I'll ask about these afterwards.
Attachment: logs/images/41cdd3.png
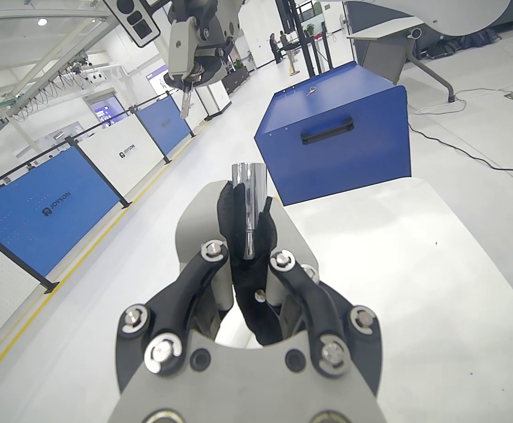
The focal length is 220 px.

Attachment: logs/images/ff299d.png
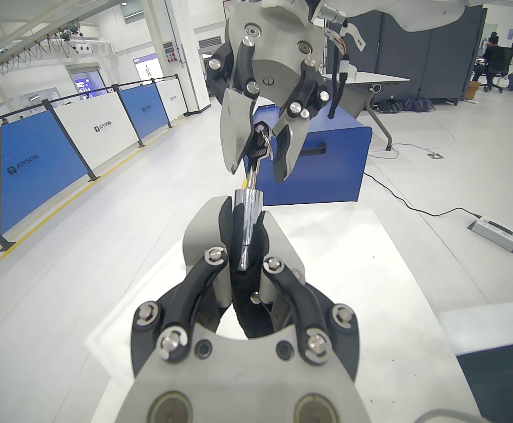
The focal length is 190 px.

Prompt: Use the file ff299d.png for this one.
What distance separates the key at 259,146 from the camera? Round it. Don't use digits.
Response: Thirteen centimetres

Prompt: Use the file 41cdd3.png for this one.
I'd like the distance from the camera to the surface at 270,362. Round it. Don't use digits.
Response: Six centimetres

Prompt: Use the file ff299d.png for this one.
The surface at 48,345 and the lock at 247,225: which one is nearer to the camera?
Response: The lock at 247,225

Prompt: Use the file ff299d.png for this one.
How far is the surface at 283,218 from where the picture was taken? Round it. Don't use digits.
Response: Sixty-two centimetres

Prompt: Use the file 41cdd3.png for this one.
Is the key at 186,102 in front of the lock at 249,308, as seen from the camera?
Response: No

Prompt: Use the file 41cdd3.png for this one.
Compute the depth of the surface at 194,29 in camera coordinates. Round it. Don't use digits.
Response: Eighteen centimetres

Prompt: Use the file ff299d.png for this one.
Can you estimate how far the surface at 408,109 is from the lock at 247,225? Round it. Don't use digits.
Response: Four hundred seventy-six centimetres

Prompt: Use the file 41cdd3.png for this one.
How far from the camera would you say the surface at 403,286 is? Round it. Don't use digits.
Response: Thirty-eight centimetres

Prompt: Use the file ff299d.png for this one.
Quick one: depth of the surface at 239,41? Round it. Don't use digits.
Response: Twelve centimetres

